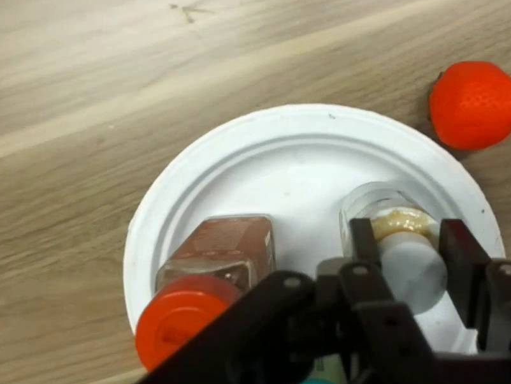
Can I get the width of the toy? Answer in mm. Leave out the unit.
44
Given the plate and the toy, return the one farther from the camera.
plate
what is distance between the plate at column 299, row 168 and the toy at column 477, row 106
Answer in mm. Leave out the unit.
103
